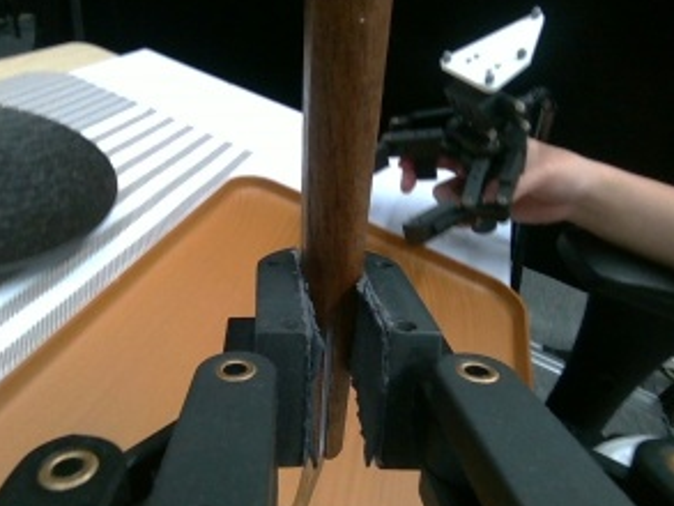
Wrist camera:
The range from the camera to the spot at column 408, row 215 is 19.5 inches.
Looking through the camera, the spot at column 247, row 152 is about 19.6 inches away.
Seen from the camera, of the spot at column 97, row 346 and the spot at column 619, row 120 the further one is the spot at column 619, row 120.
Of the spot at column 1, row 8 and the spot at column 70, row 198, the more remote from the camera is the spot at column 1, row 8.
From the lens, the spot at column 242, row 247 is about 14.6 inches away.
